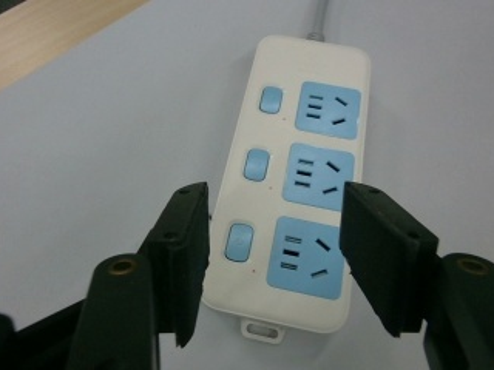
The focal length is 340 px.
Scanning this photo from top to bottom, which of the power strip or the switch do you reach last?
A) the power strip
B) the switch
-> B) the switch
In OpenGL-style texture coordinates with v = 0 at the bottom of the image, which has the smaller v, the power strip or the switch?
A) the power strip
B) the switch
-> B) the switch
